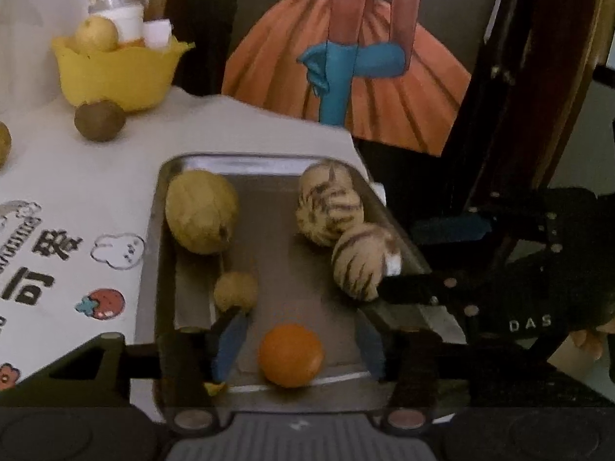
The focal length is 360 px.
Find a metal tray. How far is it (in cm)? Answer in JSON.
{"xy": [292, 270], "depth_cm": 26.0}
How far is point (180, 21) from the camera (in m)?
0.620
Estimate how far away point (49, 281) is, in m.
0.190
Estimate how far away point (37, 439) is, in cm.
4.3
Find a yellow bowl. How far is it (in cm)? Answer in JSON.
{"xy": [132, 75], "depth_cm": 39.0}
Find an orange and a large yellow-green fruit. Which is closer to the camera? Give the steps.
Orange: pixel (290, 351), depth ≈ 16.8 cm
Large yellow-green fruit: pixel (203, 203), depth ≈ 22.6 cm
Comparison: 16.8 < 22.6
Closer to the camera: orange
